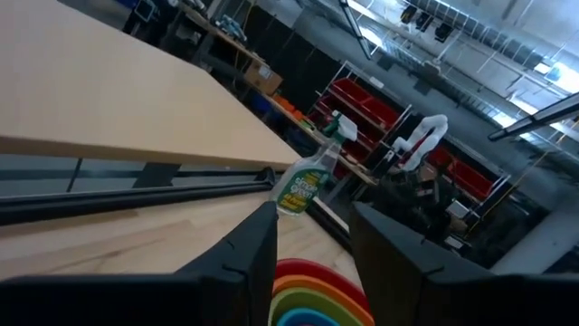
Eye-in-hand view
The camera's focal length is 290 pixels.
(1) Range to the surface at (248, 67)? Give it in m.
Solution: 3.13 m
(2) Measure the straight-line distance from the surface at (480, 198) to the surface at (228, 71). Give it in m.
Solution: 3.61 m
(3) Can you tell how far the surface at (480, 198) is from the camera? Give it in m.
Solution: 3.77 m
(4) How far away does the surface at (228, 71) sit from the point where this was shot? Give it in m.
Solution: 3.61 m
